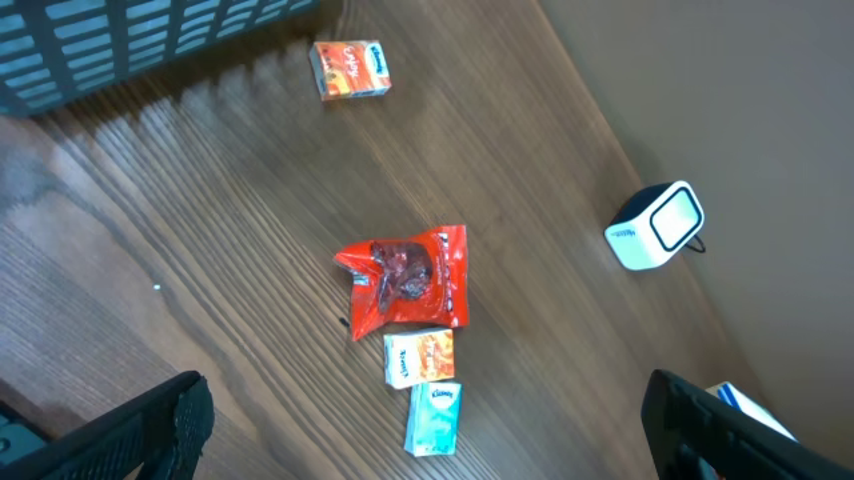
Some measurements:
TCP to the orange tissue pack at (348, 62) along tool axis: 0.400 m
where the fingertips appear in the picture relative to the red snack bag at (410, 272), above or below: below
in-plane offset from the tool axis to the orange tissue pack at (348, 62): left 0.080 m; up 0.043 m
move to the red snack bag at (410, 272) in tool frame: left 0.017 m; down 0.143 m; forward 0.298 m
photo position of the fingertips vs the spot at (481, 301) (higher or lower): lower
